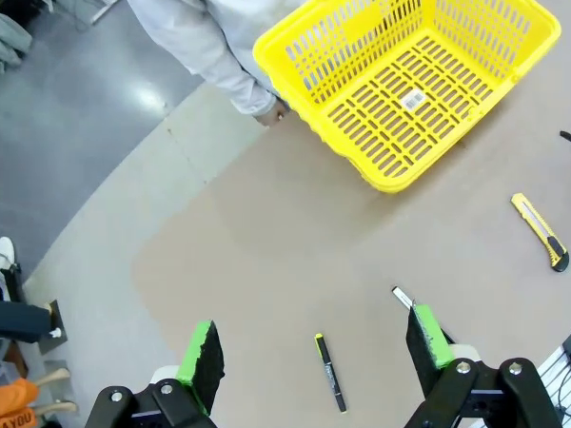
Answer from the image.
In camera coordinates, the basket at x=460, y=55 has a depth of 20 inches.
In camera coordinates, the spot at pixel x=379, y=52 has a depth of 21 inches.
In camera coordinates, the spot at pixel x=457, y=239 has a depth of 18 inches.
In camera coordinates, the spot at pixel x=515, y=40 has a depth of 15 inches.
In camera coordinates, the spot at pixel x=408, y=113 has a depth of 20 inches.
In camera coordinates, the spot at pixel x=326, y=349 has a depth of 19 inches.
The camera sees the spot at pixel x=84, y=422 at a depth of 63 inches.
